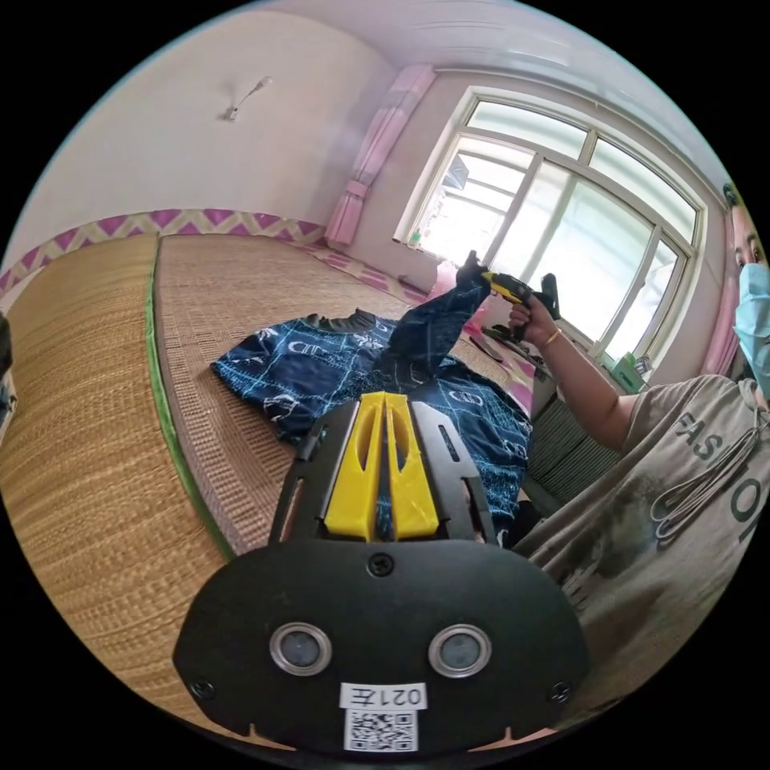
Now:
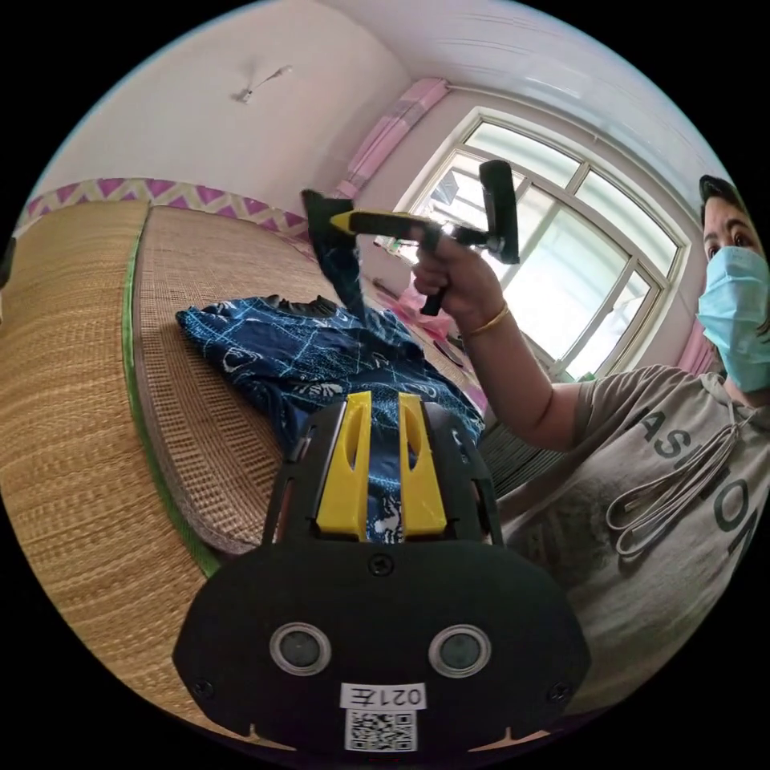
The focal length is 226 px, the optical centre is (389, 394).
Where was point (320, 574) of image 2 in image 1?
on the gripper
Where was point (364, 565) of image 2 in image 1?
on the gripper
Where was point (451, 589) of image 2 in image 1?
on the gripper
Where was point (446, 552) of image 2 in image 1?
on the gripper
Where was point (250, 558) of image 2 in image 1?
on the gripper
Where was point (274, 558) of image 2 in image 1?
on the gripper
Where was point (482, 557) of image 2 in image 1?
on the gripper
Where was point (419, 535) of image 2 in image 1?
on the gripper
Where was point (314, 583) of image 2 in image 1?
on the gripper
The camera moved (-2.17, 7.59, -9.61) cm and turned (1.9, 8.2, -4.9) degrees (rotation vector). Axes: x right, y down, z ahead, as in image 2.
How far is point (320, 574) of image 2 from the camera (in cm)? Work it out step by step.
Match in image 1: it moves with the camera, so can't triangulate
Depth ≈ 4.4 cm
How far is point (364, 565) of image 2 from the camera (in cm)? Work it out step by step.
Match in image 1: it moves with the camera, so can't triangulate
Depth ≈ 4.7 cm
